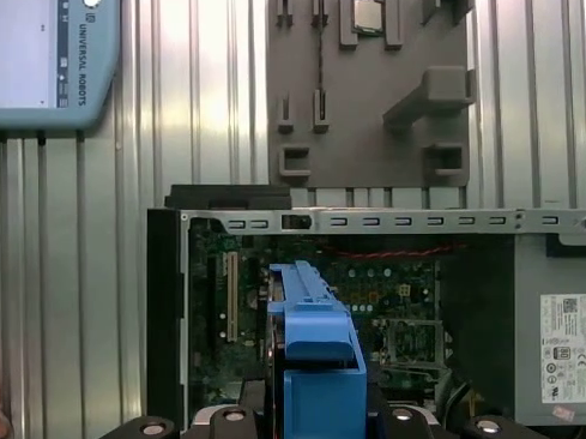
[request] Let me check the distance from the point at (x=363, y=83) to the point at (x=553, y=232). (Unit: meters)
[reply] 0.241 meters
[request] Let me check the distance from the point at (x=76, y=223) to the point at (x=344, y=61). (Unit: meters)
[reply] 0.324 meters
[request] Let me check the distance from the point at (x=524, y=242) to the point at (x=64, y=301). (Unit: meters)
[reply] 0.431 meters
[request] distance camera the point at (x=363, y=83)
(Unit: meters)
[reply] 0.489 meters
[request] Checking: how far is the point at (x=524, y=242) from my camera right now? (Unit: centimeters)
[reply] 34.5 centimeters
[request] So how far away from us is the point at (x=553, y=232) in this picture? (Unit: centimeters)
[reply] 33.3 centimeters
